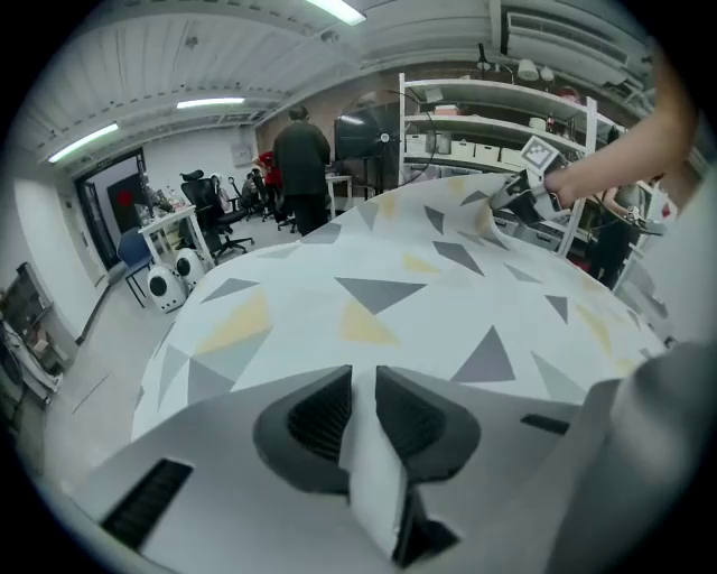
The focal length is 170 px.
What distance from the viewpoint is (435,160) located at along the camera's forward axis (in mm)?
1535

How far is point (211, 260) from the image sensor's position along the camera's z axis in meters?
1.48

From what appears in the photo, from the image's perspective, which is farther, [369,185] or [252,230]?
[252,230]

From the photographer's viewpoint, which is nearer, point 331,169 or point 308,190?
point 308,190

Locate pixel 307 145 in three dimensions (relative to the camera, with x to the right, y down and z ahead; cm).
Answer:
(-50.3, -131.1, 126.4)

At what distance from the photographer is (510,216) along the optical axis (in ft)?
4.56

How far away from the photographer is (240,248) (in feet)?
6.16

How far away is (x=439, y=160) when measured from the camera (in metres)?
1.51

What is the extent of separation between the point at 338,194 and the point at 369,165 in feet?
3.24

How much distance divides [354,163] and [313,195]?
1.43 meters

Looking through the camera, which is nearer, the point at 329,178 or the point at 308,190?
the point at 308,190

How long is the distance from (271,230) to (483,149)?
3.18m

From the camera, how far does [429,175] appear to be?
157.7 centimetres

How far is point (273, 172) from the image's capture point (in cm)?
217.6

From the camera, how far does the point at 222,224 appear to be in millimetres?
1566

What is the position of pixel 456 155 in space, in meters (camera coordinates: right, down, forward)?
(0.978, -1.351, 1.350)

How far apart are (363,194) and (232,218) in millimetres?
2130

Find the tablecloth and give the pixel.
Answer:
[382,292]
